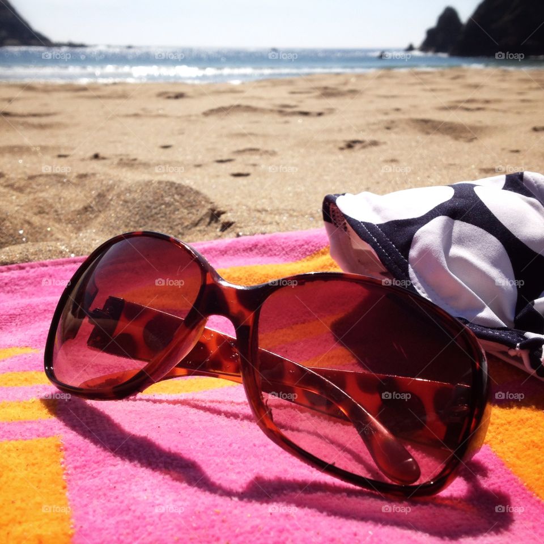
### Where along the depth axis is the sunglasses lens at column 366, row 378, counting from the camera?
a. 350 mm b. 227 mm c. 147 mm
b. 227 mm

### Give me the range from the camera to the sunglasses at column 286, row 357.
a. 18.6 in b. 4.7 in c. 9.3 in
c. 9.3 in

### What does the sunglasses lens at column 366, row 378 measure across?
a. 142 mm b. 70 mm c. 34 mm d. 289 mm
b. 70 mm

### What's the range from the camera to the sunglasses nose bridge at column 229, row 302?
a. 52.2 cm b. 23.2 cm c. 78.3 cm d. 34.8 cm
b. 23.2 cm

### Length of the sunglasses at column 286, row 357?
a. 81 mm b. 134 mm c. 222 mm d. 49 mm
b. 134 mm

